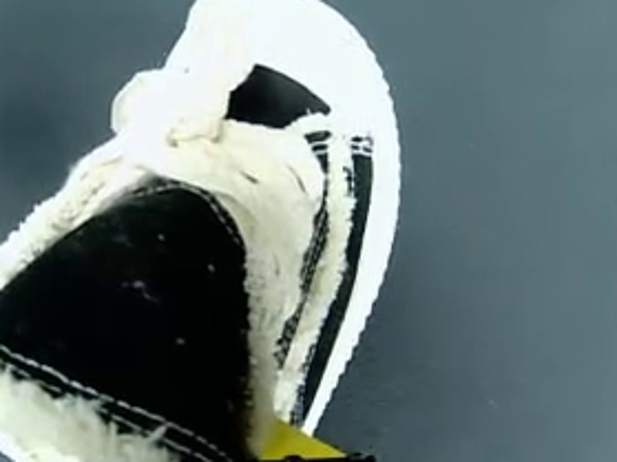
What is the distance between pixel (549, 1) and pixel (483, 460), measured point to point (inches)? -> roughly 10.8 inches
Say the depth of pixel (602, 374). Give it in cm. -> roughly 22.5 centimetres
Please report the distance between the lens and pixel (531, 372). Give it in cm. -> roughly 22.1 centimetres
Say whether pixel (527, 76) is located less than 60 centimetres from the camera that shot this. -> yes
